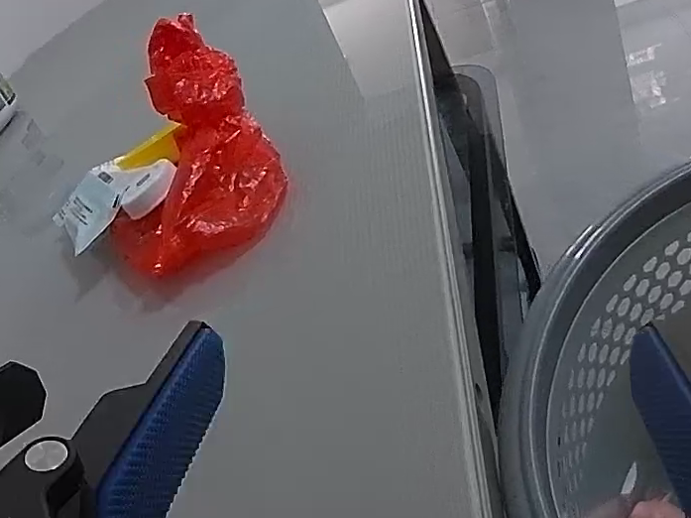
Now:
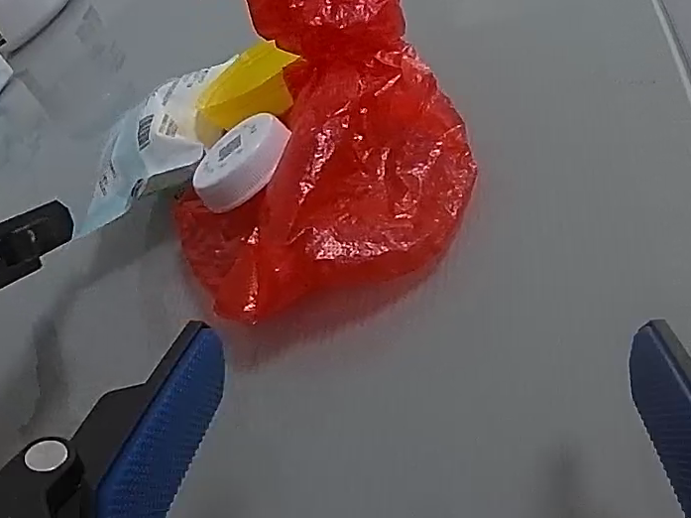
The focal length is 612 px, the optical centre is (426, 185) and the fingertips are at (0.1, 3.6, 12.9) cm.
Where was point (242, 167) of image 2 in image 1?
[149, 189]
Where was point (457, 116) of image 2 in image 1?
[275, 151]
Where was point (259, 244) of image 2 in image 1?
[162, 233]
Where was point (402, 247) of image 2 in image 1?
[241, 224]
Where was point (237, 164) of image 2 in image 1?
[146, 188]
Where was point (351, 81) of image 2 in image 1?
[211, 135]
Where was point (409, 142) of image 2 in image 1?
[247, 168]
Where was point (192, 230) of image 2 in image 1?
[122, 232]
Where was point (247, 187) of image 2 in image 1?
[153, 201]
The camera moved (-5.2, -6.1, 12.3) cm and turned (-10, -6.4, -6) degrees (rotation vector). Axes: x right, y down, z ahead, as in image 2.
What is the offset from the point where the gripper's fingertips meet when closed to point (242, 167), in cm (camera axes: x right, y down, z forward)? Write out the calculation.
Same point in image 1: (149, 189)
Lens distortion: significant, but it mostly cancels in the depth
Without the rotation = (149, 189) rotated by (10, 6.4, 6) degrees = (230, 58)
Shift in y = 58 − 167 = -109 px
Pixels from centre = 58 − 185 = -127 px
Depth = (focal length × move down − pixels from centre × move ahead) ÷ shift = (612 × (-6.1) − (-127) × 12.3) ÷ (-109) = (-3733.2 − (-1562.1)) ÷ (-109) = -2171.1 ÷ (-109) = 19.9 cm
Right of the camera ≈ -6.2 cm
Down from the camera ≈ -0.6 cm
From the fingertips = (right, down, depth) − fingertips = (-6.2, -0.6, 19.9) − (0.1, 3.6, 12.9) = (-6.3, -4.2, 7.0) cm
Between the fingers? no
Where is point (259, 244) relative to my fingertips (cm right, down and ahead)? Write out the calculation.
Same point in image 1: (162, 233)
Lens distortion: significant, but it mostly cancels in the depth
Without the rotation = (162, 233) rotated by (10, 6.4, 6) degrees = (241, 103)
Shift in y = 103 − 244 = -141 px
Pixels from centre = 103 − 185 = -82 px
Depth = (focal length × move down − pixels from centre × move ahead) ÷ shift = (612 × (-6.1) − (-82) × 12.3) ÷ (-141) = (-3733.2 − (-1008.6)) ÷ (-141) = -2724.6 ÷ (-141) = 19.3 cm
Right of the camera = (x − centre x) × depth ÷ focal length = (259 − 426) × 19.3 ÷ 612 = -5.3 cm
Down from the camera = (y − centre y) × depth ÷ focal length = (244 − 185) × 19.3 ÷ 612 = 1.9 cm
From the fingertips = (right, down, depth) − fingertips = (-5.3, 1.9, 19.3) − (0.1, 3.6, 12.9) = (-5.4, -1.7, 6.4) cm
Between the fingers? no
